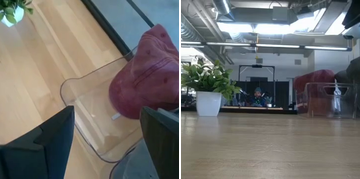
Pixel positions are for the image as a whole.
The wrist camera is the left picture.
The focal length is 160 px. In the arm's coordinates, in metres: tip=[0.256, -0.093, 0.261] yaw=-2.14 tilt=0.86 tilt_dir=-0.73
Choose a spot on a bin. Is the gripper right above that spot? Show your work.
Bin: pixel (88, 119)
Where the gripper would land: (74, 157)
Offset right in the picture: about 0.030 m
Offset up in the picture: about 0.085 m
Picture right, in the arm's axes = (cos(yaw), sin(yaw)) = (cos(-2.14), sin(-2.14)) = (-0.539, -0.842)
Picture up, in the arm's axes = (-sin(yaw), cos(yaw)) = (0.842, -0.539)
Move = offset right * picture right + offset up * picture up = 0.030 * (-0.539, -0.842) + 0.085 * (0.842, -0.539) = (0.055, -0.071) m
Target = tip + move = (0.256, -0.093) + (0.055, -0.071) = (0.311, -0.164) m
Length of the move = sqrt(0.055^2 + (-0.071)^2) = 0.090 m
Lined up (within 0.02 m)? 0.090 >= 0.02, so no
